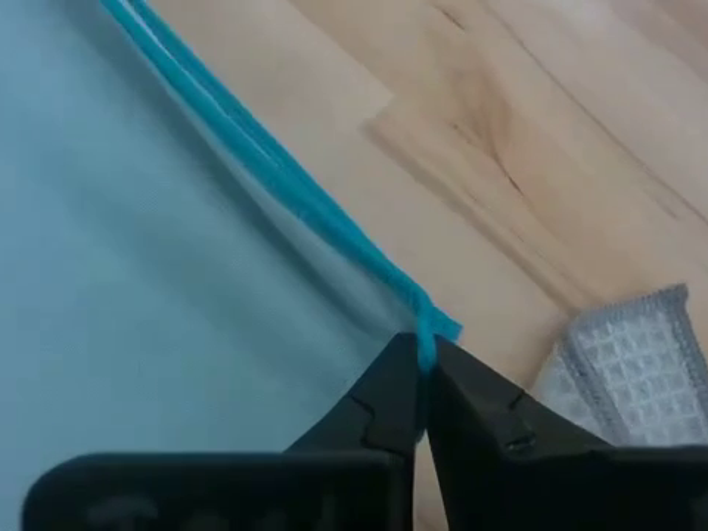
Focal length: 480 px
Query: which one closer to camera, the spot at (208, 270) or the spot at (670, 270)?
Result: the spot at (208, 270)
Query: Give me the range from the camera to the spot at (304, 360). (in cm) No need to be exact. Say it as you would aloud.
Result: thirteen centimetres
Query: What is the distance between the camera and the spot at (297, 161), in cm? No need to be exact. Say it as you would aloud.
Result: fifteen centimetres
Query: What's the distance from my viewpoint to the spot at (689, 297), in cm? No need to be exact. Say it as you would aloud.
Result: sixteen centimetres
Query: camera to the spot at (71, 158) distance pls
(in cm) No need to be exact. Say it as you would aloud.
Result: fourteen centimetres
